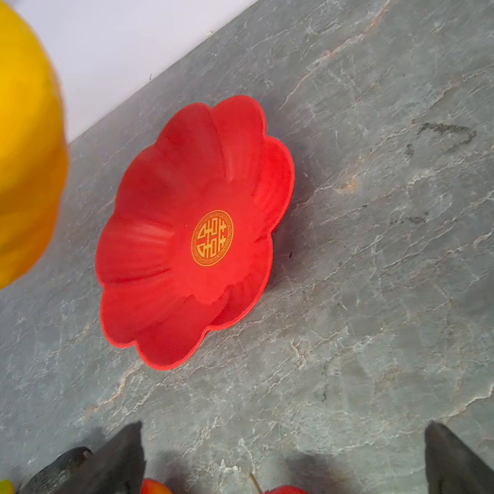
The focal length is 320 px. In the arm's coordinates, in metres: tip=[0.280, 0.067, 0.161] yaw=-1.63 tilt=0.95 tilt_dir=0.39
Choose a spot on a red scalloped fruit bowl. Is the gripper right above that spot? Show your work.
Red scalloped fruit bowl: at (203, 198)
Going straight down, the gripper lands at: (395, 410)
Offset right in the image ≈ -0.189 m
Offset up in the image ≈ 0.205 m
Image right, in the arm's axes = (cos(yaw), sin(yaw)) = (cos(-1.63), sin(-1.63)) = (-0.059, -0.998)
Image up, in the arm's axes = (-sin(yaw), cos(yaw)) = (0.998, -0.059)
Move = offset right · image right + offset up · image up = -0.189 · (-0.059, -0.998) + 0.205 · (0.998, -0.059) = (0.216, 0.177) m
Goal = tip + move = (0.280, 0.067) + (0.216, 0.177) = (0.496, 0.244) m
Distance to move = √(0.216² + 0.177²) = 0.279 m
Lined up (within 0.02 m)? 0.279 ≥ 0.02, so no
